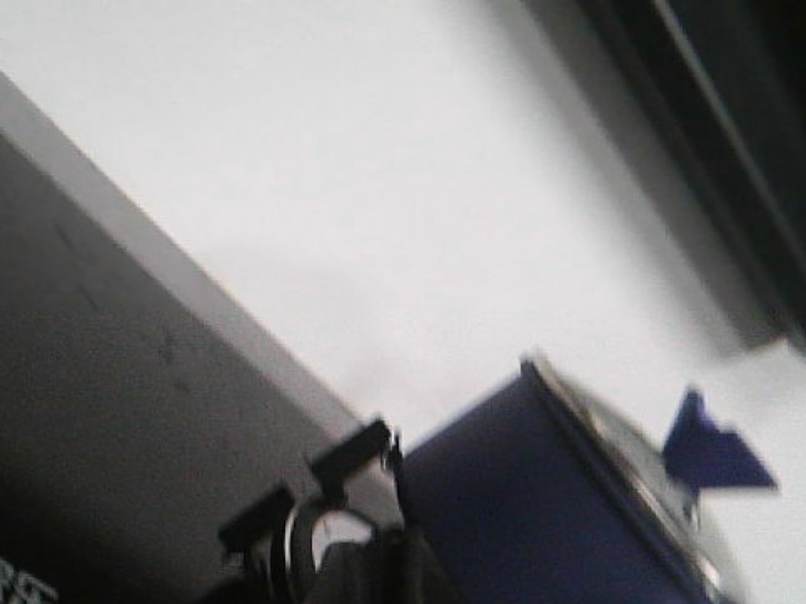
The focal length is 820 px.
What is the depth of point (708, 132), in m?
0.51
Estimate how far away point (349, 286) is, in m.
0.61
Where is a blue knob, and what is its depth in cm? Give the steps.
Position in the image: (716, 454)
Endpoints: (685, 485), (738, 434)
Size in the image = √((738 − 685)² + (485 − 434)²) = 74 px
Real size ≈ 3.3 cm
Distance = focal length × real size / size in the image = 820 × 3.3 / 74 = 36.6 cm
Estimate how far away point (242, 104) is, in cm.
53.0
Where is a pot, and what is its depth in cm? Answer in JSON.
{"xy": [548, 549], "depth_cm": 31.6}
